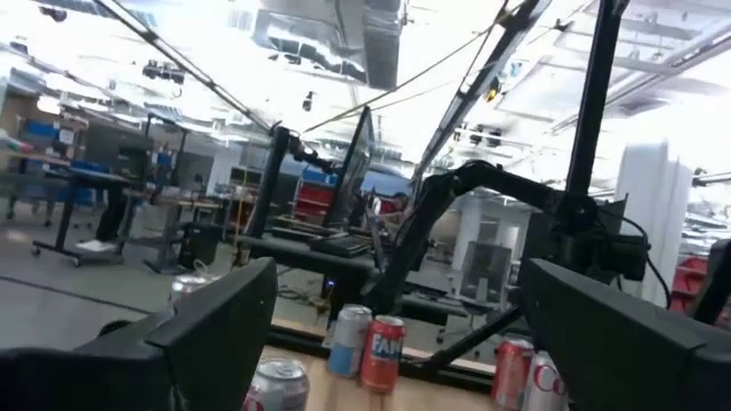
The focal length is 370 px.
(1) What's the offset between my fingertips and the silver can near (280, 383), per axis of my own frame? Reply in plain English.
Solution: The silver can near (280, 383) is 9.5 cm to the left, 22.2 cm down and 17.9 cm forward.
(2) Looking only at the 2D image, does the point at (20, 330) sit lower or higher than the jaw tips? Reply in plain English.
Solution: The point at (20, 330) is lower in the 2D image.
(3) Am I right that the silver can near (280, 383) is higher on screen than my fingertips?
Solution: No.
